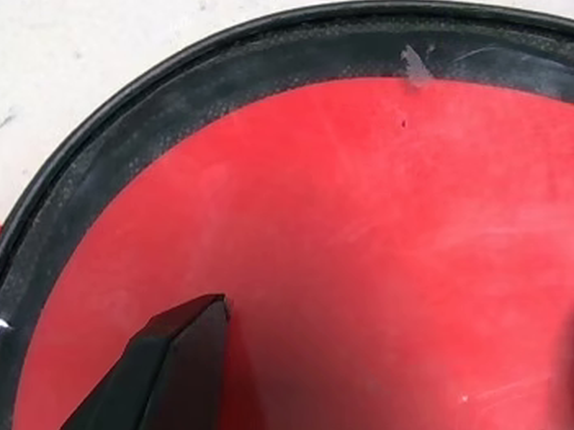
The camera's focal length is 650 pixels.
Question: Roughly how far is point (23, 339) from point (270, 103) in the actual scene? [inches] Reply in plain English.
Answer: The vector from point (23, 339) to point (270, 103) has a length of 2.6 in.

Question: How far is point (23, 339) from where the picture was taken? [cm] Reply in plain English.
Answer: Point (23, 339) is at a depth of 12.4 cm.

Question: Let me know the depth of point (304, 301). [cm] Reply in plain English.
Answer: Looking through the camera, point (304, 301) is about 12.0 cm away.

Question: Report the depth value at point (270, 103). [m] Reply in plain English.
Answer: From where the picture was taken, point (270, 103) is about 0.135 m away.

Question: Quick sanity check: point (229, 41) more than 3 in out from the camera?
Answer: yes

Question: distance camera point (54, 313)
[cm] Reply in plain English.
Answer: Relative to the camera, point (54, 313) sits at a depth of 12.5 cm.

